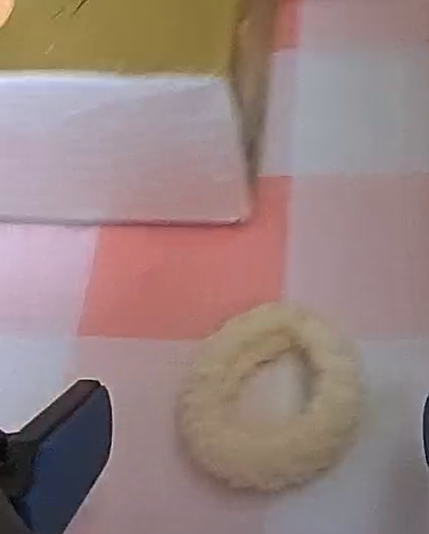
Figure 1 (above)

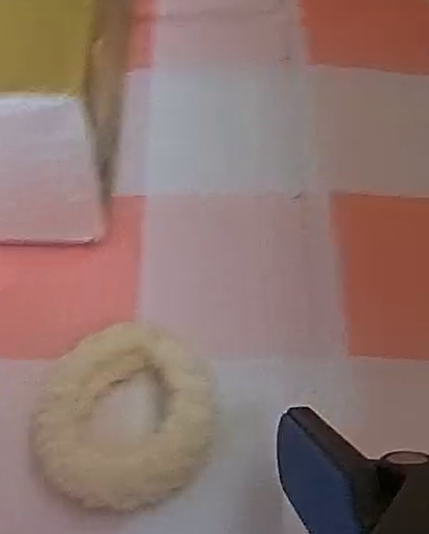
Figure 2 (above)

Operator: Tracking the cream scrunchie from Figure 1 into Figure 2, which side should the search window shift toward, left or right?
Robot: left
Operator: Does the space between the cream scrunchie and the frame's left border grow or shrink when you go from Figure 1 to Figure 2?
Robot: shrink
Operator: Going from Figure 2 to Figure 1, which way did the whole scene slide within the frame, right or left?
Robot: right
